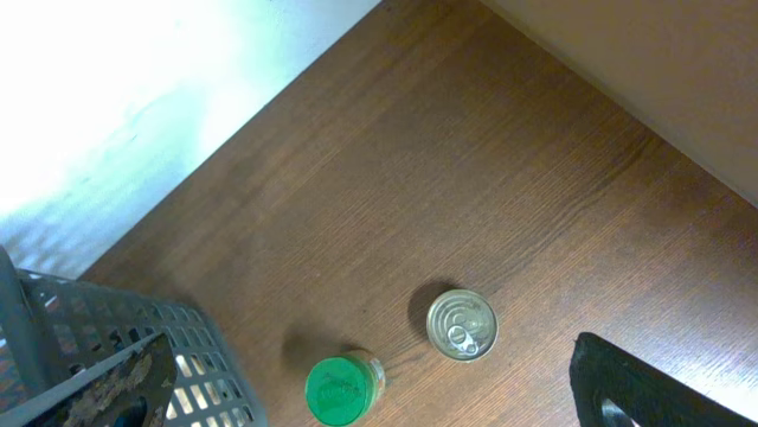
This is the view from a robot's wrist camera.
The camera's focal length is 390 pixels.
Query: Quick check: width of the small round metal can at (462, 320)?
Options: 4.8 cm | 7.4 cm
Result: 7.4 cm
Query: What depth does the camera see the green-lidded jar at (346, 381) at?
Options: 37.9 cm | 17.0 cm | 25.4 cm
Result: 37.9 cm
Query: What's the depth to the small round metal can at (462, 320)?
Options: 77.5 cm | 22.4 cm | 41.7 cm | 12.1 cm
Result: 41.7 cm
